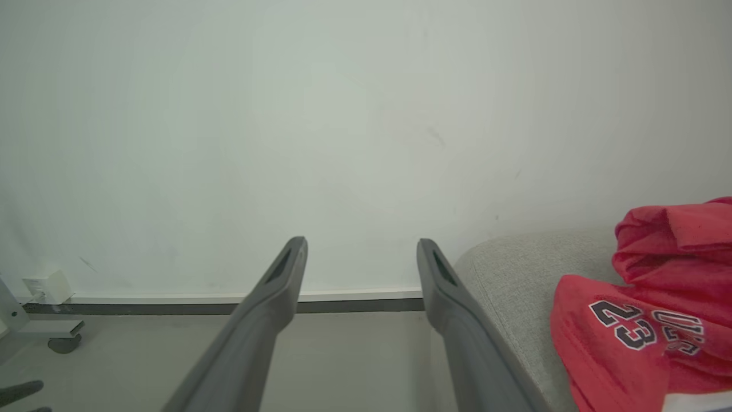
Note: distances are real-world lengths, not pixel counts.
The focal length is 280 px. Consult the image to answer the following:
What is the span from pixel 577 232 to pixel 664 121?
1.249 ft

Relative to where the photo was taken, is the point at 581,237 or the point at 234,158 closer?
the point at 581,237

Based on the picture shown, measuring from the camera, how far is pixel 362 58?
476 mm

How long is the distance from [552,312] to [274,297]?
231 mm

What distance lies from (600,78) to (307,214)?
23.68 inches

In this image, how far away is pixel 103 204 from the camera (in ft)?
2.078

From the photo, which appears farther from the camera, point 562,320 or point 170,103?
point 170,103

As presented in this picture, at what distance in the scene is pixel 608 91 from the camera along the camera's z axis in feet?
1.545

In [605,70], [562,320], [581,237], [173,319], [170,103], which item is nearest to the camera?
[562,320]

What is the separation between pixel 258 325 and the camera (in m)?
0.073

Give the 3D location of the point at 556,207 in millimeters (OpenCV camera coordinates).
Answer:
(401, -43, 579)

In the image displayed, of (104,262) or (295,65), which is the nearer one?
(295,65)

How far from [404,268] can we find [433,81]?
1.306 feet

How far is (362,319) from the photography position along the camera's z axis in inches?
28.07

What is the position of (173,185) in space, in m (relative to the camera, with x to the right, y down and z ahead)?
(-0.418, -0.092, 0.602)

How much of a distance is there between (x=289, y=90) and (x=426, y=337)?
1.942ft

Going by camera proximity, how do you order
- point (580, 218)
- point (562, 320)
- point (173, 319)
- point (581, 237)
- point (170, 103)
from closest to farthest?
1. point (562, 320)
2. point (581, 237)
3. point (170, 103)
4. point (580, 218)
5. point (173, 319)

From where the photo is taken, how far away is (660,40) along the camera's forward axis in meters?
0.427

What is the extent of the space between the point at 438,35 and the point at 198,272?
2.432 feet

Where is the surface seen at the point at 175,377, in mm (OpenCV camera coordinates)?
(-405, 319, 581)

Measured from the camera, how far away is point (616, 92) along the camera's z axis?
472 mm

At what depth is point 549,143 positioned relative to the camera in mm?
520

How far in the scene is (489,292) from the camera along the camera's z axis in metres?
0.294
